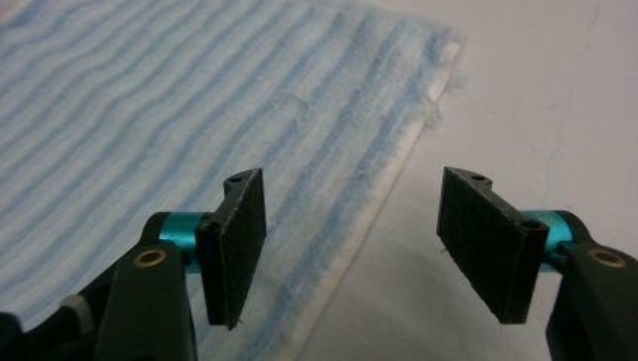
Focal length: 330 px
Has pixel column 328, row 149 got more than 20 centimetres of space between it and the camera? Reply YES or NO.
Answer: NO
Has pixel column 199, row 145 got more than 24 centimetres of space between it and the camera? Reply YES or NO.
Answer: NO
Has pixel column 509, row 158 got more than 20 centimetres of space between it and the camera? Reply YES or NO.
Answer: NO
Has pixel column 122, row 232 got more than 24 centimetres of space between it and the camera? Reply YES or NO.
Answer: NO
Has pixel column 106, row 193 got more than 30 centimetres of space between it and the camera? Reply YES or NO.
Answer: NO
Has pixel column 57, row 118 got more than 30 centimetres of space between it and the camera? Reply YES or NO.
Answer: NO
